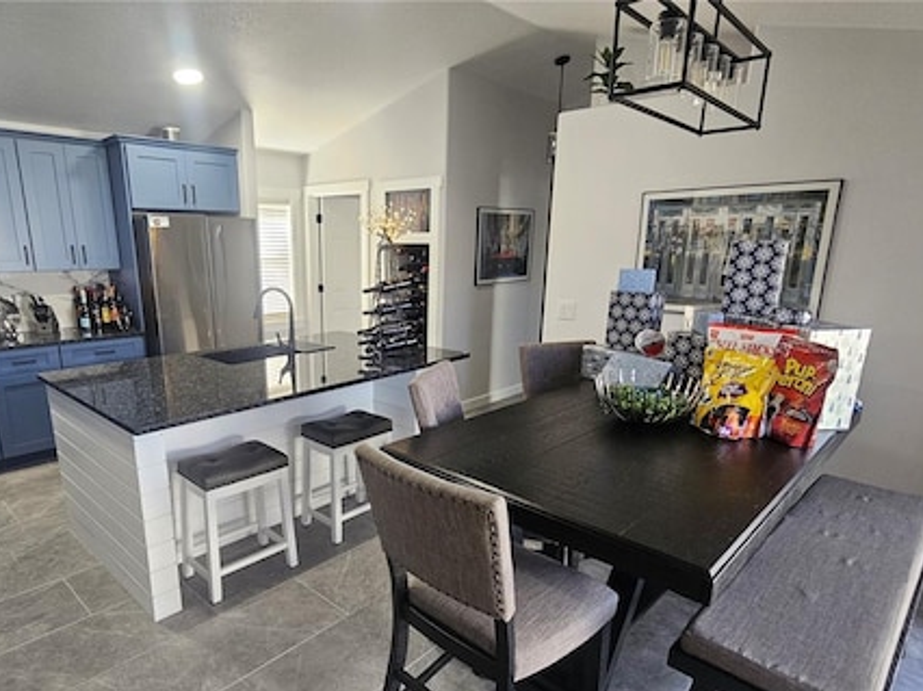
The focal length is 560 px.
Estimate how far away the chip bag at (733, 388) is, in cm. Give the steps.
Opposite edges: (743, 350), (724, 439)
Actual size ≈ 28.0 cm
Size in the image = √((743 − 724)² + (439 − 350)²) = 91 px
Distance = focal length × actual size / size in the image = 560 × 28.0 / 91 = 172.3 cm
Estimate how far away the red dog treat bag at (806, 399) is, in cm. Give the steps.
Opposite edges: (813, 341), (779, 443)
Actual size ≈ 31.3 cm
Size in the image = √((813 − 779)² + (443 − 341)²) = 108 px
Distance = focal length × actual size / size in the image = 560 × 31.3 / 108 = 162.3 cm
